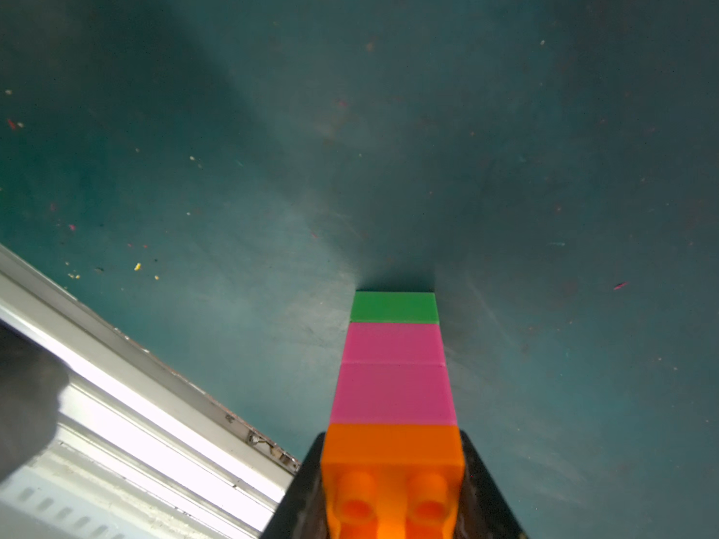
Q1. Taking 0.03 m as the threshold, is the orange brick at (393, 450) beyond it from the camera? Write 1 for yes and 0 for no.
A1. 1

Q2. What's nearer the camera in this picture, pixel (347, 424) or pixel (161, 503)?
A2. pixel (347, 424)

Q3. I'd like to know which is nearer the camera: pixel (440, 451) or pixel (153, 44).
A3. pixel (440, 451)

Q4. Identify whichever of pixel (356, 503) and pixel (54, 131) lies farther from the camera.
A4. pixel (54, 131)

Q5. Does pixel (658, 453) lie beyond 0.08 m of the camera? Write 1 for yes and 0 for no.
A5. 1

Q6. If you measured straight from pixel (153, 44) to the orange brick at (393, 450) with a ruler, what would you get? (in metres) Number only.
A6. 0.125

